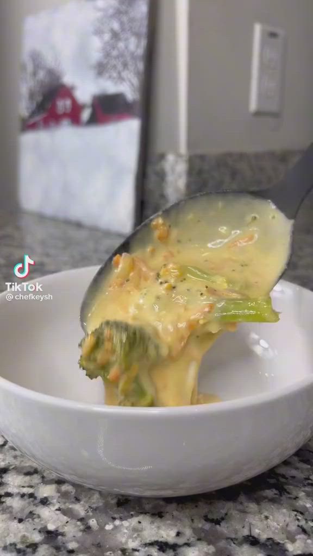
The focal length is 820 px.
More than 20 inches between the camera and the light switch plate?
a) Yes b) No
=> a)
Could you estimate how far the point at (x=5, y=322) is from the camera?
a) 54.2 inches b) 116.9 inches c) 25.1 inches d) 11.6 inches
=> c)
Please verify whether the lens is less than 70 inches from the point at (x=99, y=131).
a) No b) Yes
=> b)
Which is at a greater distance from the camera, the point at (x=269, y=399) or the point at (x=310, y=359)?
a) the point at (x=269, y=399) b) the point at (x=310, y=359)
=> b)
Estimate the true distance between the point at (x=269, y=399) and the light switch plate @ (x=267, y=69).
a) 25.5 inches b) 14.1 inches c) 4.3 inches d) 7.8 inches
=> a)
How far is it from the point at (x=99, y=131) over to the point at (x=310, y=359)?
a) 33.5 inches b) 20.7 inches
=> b)
